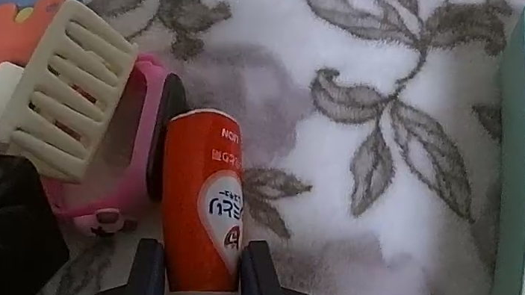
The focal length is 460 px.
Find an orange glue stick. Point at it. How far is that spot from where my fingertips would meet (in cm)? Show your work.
Where the fingertips would meet: pixel (200, 259), depth ≈ 12.9 cm
Orange glue stick: pixel (203, 143), depth ≈ 13.0 cm
Forward = object depth - fingertip depth = 13.0 - 12.9 = 0.1 cm
Right of the fingertips ≈ 0.1 cm
Down from the fingertips ≈ -3.3 cm
Straight-line distance = sqrt(forward^2 + right^2 + down^2) = sqrt(0.1^2 + 0.1^2 + (-3.3)^2) = 3.3 cm
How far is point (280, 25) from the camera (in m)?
0.169
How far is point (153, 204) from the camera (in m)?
0.146
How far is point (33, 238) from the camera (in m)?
0.118
